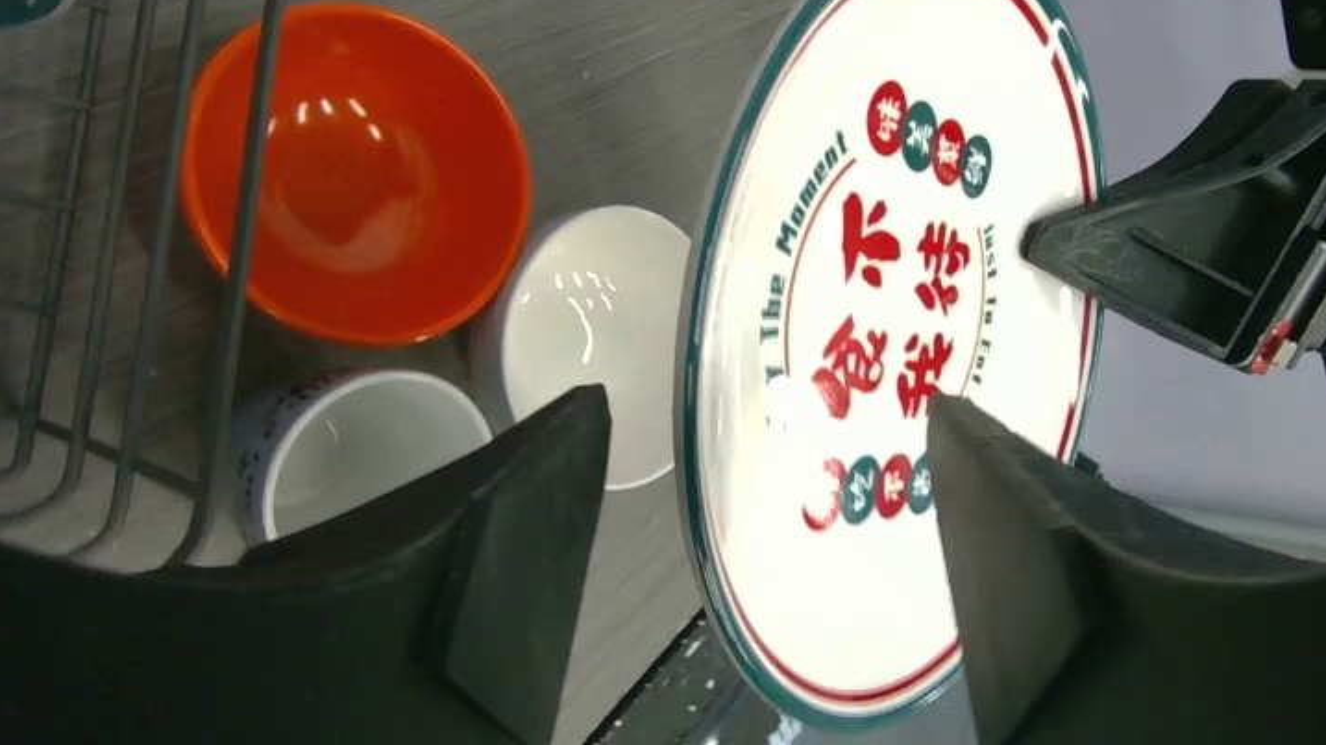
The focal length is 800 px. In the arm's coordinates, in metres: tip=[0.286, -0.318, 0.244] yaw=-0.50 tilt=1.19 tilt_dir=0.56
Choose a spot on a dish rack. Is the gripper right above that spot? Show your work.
Dish rack: at (122, 329)
Going straight down, the gripper lands at: (726, 400)
Gap right in the picture ≈ -0.052 m
Gap up in the picture ≈ 0.017 m
Picture right, in the arm's axes = (cos(yaw), sin(yaw)) = (cos(-0.50), sin(-0.50)) = (0.878, -0.479)
Picture up, in the arm's axes = (-sin(yaw), cos(yaw)) = (0.479, 0.878)
Move = gap right · picture right + gap up · picture up = -0.052 · (0.878, -0.479) + 0.017 · (0.479, 0.878) = (-0.038, 0.040) m
Target = tip + move = (0.286, -0.318) + (-0.038, 0.040) = (0.248, -0.278) m
Distance to move = √((-0.038)² + 0.040²) = 0.055 m
Lined up (within 0.02 m)? 0.055 ≥ 0.02, so no
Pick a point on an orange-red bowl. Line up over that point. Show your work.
Orange-red bowl: at (394, 182)
Going straight down, the gripper lands at: (726, 400)
Gap right in the picture ≈ 0.020 m (measured parallel to the ground, though from here the point appears left of the landing spot)
Gap up in the picture ≈ 0.074 m
Picture right, in the arm's axes = (cos(yaw), sin(yaw)) = (cos(-0.50), sin(-0.50)) = (0.878, -0.479)
Picture up, in the arm's axes = (-sin(yaw), cos(yaw)) = (0.479, 0.878)
Move = gap right · picture right + gap up · picture up = 0.020 · (0.878, -0.479) + 0.074 · (0.479, 0.878) = (0.053, 0.055) m
Target = tip + move = (0.286, -0.318) + (0.053, 0.055) = (0.339, -0.263) m
Distance to move = √(0.053² + 0.055²) = 0.076 m
Lined up before moving (within 0.02 m)? 0.076 ≥ 0.02, so no
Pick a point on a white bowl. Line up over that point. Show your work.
White bowl: at (574, 329)
Going straight down, the gripper lands at: (726, 400)
Gap right in the picture ≈ 0.091 m (measured parallel to the ground, though from here the point appears left of the landing spot)
Gap up in the picture ≈ 0.021 m
Picture right, in the arm's axes = (cos(yaw), sin(yaw)) = (cos(-0.50), sin(-0.50)) = (0.878, -0.479)
Picture up, in the arm's axes = (-sin(yaw), cos(yaw)) = (0.479, 0.878)
Move = gap right · picture right + gap up · picture up = 0.091 · (0.878, -0.479) + 0.021 · (0.479, 0.878) = (0.090, -0.025) m
Target = tip + move = (0.286, -0.318) + (0.090, -0.025) = (0.376, -0.343) m
Distance to move = √(0.090² + (-0.025)²) = 0.093 m
Lined up before moving (within 0.02 m)? 0.093 ≥ 0.02, so no
